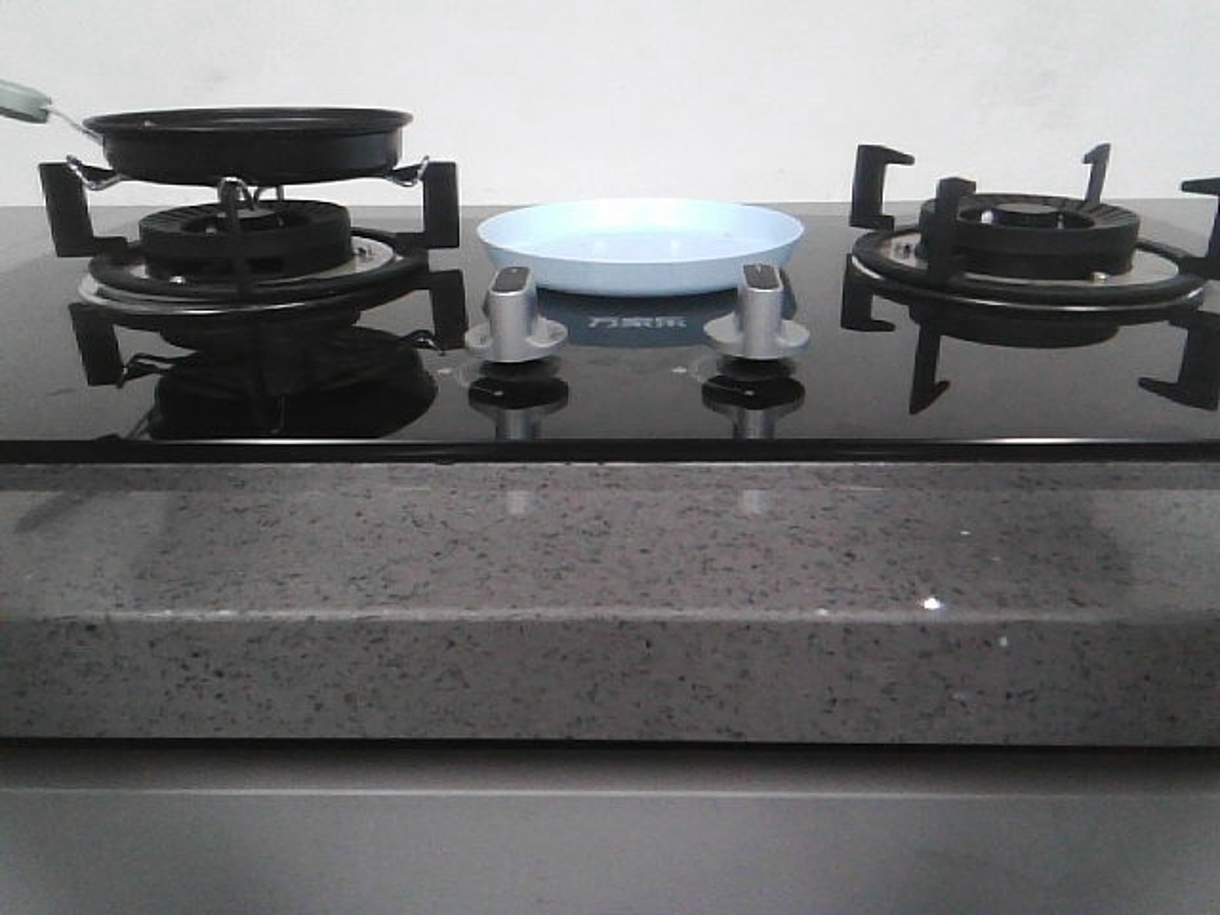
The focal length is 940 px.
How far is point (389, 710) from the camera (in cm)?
24.6
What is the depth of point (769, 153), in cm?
76.9
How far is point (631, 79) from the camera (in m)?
0.75
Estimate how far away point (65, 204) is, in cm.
50.3
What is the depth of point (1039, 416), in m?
0.85
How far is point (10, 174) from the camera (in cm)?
79.6
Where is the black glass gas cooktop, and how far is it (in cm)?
(635, 380), 84.8 cm
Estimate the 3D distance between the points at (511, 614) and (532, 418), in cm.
14.1
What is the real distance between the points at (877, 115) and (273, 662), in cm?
68.4
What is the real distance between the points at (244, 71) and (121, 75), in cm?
10.3
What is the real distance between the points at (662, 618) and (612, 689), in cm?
2.5
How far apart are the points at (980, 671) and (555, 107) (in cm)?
64.0
